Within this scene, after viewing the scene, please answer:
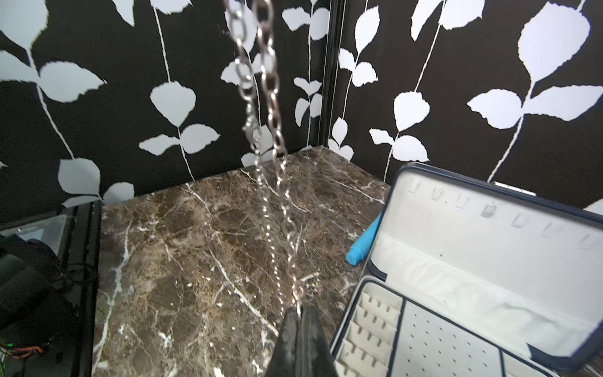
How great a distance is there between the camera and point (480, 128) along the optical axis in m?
0.445

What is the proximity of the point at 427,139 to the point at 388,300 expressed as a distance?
1.393 ft

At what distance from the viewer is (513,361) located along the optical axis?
228 mm

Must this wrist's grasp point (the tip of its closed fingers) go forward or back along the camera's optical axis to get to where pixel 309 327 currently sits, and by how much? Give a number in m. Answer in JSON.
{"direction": "back", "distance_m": 0.020}

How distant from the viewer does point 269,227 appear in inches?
18.88

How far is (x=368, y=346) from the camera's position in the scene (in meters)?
0.239

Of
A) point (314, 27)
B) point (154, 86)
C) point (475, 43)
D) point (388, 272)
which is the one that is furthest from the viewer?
point (314, 27)

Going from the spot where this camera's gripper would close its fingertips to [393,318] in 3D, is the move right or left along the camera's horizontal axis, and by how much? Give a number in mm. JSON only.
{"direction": "right", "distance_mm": 118}

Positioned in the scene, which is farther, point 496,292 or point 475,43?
point 475,43

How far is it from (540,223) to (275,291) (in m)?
0.345

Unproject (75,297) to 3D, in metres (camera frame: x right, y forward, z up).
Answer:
(-0.354, 0.332, -0.153)

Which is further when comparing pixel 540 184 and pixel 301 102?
pixel 301 102

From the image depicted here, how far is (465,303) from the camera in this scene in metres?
0.253

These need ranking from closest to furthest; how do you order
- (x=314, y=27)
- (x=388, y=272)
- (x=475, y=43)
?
(x=388, y=272), (x=475, y=43), (x=314, y=27)

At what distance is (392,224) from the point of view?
275 millimetres

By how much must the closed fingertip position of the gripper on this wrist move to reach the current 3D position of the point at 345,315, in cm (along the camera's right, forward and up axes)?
(5.9, 17.2, -9.3)

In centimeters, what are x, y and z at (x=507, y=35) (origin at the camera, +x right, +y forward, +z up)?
(37.4, 37.7, 26.5)

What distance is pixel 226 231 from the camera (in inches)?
18.33

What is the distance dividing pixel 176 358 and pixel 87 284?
8.39 inches

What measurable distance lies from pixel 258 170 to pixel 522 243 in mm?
592

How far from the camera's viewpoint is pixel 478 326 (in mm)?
249

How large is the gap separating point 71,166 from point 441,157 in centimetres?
86.1

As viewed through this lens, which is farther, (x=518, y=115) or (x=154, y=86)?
(x=154, y=86)

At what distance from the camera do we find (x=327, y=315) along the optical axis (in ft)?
1.102

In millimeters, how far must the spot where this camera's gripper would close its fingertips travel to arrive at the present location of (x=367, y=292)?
225

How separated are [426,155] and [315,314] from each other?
0.589 meters

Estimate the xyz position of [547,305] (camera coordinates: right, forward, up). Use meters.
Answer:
(0.259, 0.218, -0.107)
